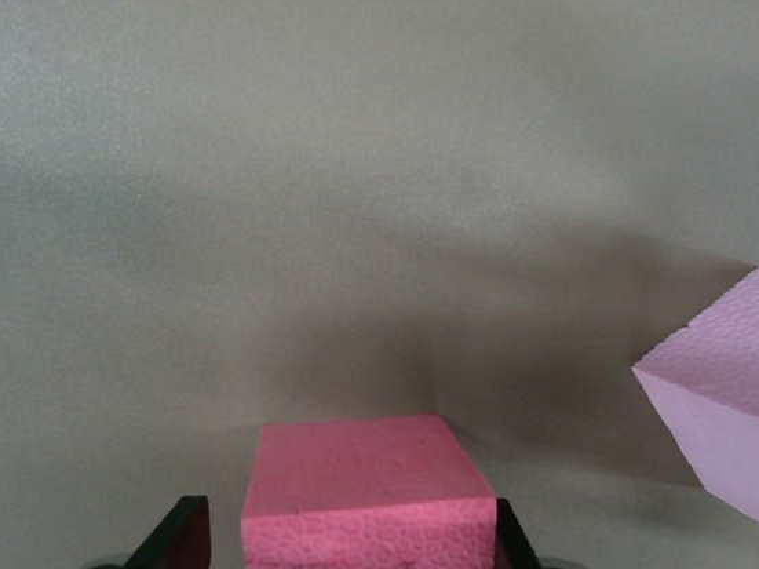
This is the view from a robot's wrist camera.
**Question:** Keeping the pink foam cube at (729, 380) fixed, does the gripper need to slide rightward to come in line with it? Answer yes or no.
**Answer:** yes

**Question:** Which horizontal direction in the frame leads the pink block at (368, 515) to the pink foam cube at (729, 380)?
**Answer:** right

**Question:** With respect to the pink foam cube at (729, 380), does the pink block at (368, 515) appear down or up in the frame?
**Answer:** down

